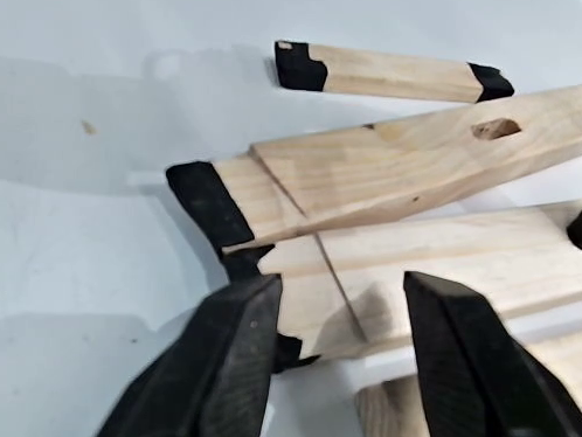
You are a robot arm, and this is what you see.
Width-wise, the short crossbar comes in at 3 cm.
